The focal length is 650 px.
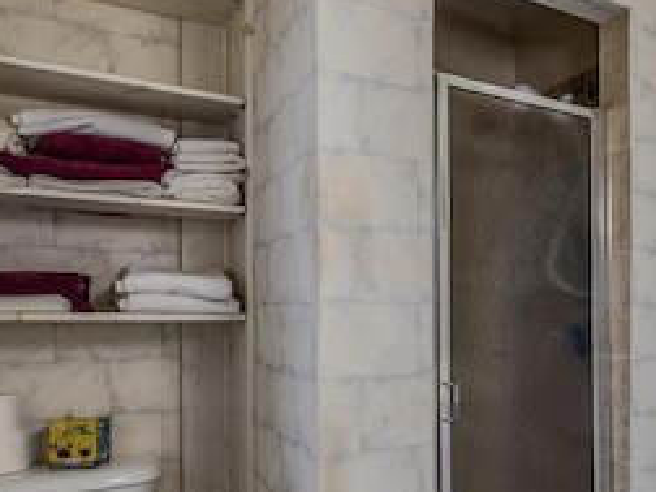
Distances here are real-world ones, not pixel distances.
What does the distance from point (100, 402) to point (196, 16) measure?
4.15ft

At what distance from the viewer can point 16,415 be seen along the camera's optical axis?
2.07 m

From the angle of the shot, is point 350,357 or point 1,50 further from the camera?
point 1,50

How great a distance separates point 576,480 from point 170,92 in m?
1.64

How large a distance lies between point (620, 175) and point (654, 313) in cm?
44

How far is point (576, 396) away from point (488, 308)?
43 centimetres

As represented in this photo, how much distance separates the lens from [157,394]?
2285mm

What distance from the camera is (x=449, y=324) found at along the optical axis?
168 centimetres

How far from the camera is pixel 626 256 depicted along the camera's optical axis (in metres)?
1.81

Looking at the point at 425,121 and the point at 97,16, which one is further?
the point at 97,16

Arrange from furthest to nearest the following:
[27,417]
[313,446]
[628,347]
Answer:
[27,417], [628,347], [313,446]

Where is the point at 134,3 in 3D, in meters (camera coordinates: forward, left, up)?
(2.35, 0.54, 0.73)

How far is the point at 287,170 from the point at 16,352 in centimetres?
103

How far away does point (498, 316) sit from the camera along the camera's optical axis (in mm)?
1757

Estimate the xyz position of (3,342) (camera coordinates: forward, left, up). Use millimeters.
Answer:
(2189, 875, -299)

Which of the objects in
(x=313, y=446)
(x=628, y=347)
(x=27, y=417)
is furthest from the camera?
(x=27, y=417)

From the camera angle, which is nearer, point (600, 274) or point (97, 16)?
point (600, 274)

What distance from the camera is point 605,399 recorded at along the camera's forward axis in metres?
1.84

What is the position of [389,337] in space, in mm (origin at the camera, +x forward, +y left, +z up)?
(1523, -153, -217)

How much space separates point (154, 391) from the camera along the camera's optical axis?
2.28 meters

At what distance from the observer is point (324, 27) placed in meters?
1.54

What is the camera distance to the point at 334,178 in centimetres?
152

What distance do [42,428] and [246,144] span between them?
1.02 meters
